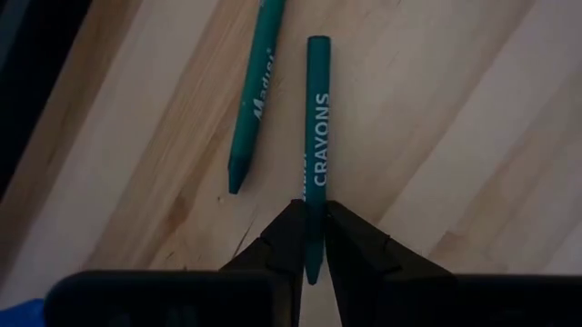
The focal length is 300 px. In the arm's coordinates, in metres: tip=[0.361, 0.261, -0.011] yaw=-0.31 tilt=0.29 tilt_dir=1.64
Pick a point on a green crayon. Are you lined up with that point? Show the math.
Green crayon: pixel (259, 69)
Going straight down, the gripper lands at: (320, 217)
Gap right in the image ~ -0.021 m
Gap up in the image ~ 0.051 m
Image right, in the arm's axes = (cos(yaw), sin(yaw)) = (cos(-0.31), sin(-0.31)) = (0.952, -0.305)
Image up, in the arm's axes = (-sin(yaw), cos(yaw)) = (0.305, 0.952)
Move = gap right * image right + gap up * image up = -0.021 * (0.952, -0.305) + 0.051 * (0.305, 0.952) = (-0.004, 0.055) m
New position = tip + move = (0.361, 0.261) + (-0.004, 0.055) = (0.357, 0.316) m
Length of the move = sqrt((-0.004)**2 + 0.055**2) = 0.055 m
Lined up (within 0.02 m)? 0.055 >= 0.02, so no
